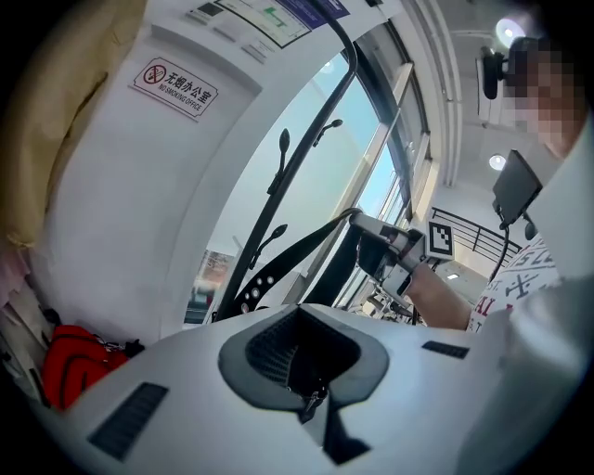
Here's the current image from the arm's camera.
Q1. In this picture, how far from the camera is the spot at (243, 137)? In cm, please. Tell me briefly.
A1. The spot at (243, 137) appears at a camera distance of 33.7 centimeters.

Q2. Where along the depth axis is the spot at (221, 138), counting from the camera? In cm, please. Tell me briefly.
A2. The distance between the lens and the spot at (221, 138) is 31.4 centimeters.

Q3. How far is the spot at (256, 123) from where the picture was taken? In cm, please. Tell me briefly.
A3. Along the camera's viewing axis, the spot at (256, 123) is 33.8 centimeters out.

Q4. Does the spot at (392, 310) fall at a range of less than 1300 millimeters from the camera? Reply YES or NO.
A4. NO.

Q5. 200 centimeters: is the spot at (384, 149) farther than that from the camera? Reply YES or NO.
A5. NO.

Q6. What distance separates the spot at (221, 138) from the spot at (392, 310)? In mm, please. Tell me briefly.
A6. Between the spot at (221, 138) and the spot at (392, 310), the distance is 4329 millimeters.

